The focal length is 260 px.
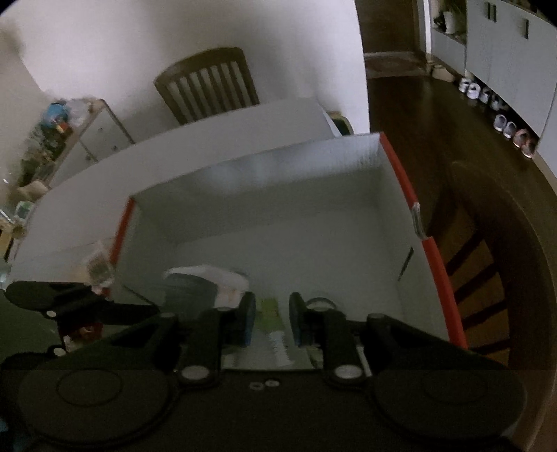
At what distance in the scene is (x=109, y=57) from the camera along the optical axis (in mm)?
830

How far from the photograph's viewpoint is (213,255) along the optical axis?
0.325 meters

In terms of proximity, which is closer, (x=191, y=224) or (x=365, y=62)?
(x=191, y=224)

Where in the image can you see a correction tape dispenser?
(320, 302)

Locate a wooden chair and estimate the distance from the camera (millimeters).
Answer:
(208,83), 1032 millimeters

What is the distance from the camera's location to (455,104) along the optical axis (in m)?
1.450

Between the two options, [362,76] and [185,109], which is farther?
[185,109]

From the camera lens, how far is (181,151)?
49.4 cm

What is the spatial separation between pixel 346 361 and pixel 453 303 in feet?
0.354

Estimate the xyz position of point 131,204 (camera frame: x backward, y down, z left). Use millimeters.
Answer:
(-268, -40, 164)

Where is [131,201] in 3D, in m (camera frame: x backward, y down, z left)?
(-0.268, -0.043, 0.164)

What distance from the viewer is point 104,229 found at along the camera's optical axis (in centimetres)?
43.8

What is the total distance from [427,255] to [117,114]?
1.529 m

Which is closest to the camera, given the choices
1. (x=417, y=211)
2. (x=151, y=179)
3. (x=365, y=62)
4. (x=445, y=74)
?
(x=417, y=211)

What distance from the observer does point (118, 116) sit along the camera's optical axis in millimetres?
1133

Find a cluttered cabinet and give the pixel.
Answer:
(59, 138)

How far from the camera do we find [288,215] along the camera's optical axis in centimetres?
31.7

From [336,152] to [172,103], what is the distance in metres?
1.150

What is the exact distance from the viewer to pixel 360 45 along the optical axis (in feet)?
2.878

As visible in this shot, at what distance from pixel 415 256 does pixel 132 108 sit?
1.453m
